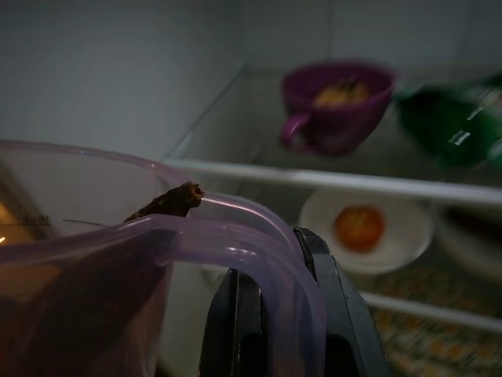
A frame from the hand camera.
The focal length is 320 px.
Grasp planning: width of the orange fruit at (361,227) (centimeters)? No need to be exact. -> 6 cm
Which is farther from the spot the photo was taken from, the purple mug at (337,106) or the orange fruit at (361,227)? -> the orange fruit
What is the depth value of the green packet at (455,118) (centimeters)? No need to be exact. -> 26 cm
